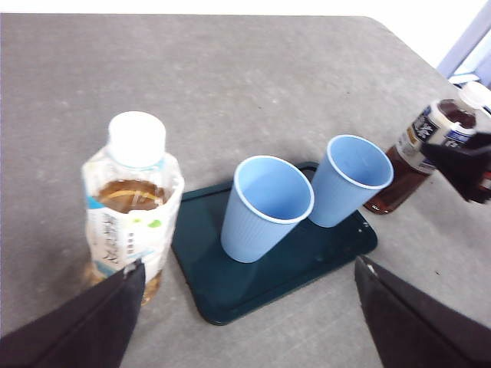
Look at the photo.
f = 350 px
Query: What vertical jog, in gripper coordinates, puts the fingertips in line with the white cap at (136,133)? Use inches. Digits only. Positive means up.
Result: 1.1
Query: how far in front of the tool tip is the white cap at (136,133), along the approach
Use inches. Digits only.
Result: 3.9
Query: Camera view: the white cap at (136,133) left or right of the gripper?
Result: left
